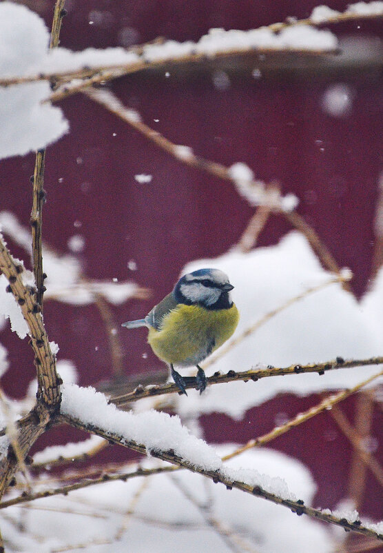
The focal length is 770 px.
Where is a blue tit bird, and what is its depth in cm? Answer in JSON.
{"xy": [191, 323], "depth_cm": 51.8}
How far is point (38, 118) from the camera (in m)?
0.309
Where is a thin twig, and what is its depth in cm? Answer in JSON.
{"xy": [216, 172], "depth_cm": 50.3}
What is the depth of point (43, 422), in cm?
33.8
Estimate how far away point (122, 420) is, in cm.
35.1
